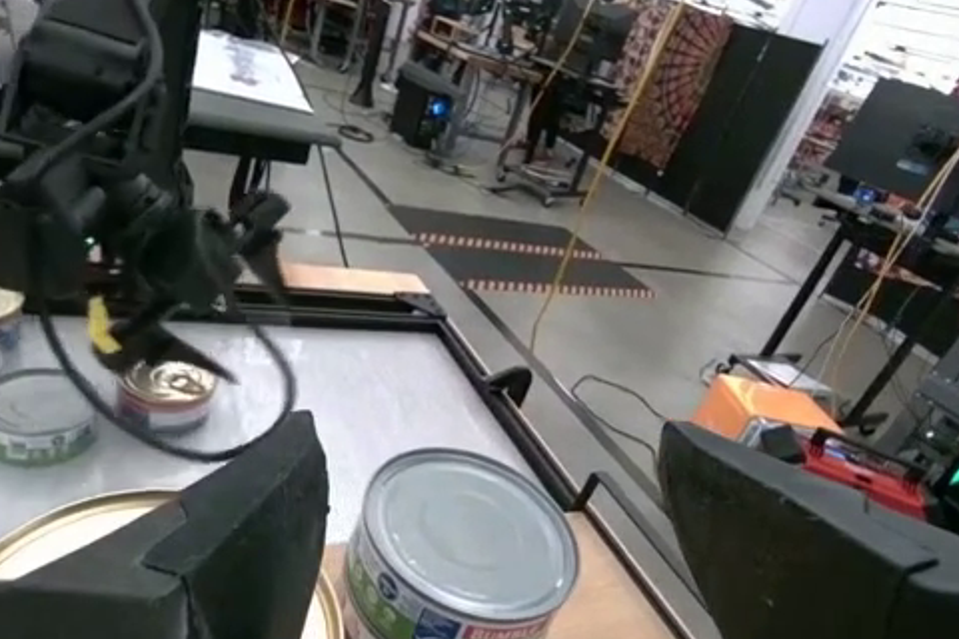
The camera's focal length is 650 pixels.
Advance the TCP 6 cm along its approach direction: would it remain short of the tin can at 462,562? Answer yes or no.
Yes
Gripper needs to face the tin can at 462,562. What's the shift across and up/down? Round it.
0 cm to the left and 10 cm down
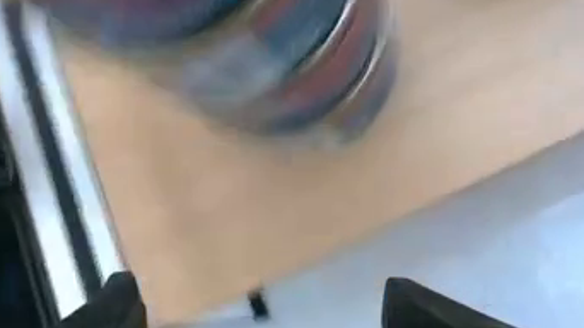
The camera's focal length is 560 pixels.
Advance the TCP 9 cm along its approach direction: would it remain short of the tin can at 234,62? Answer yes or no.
No
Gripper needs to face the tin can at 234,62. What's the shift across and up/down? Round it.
1 cm to the left and 4 cm up
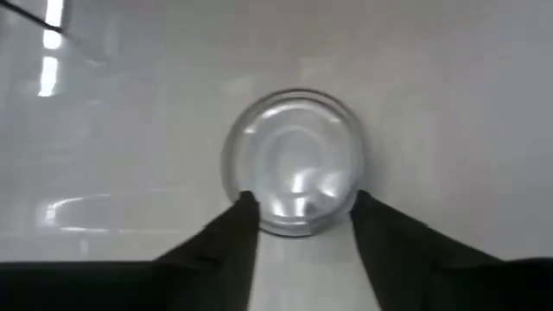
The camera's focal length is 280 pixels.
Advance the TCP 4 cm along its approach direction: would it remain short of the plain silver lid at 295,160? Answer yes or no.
Yes
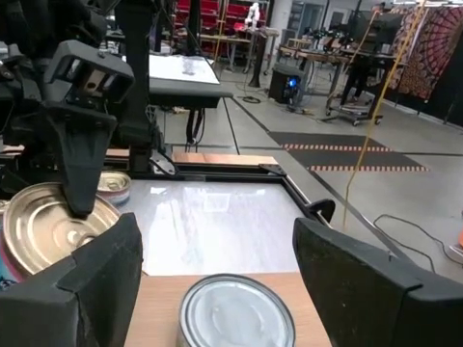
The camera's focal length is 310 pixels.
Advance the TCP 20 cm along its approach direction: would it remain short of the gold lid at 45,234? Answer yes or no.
No
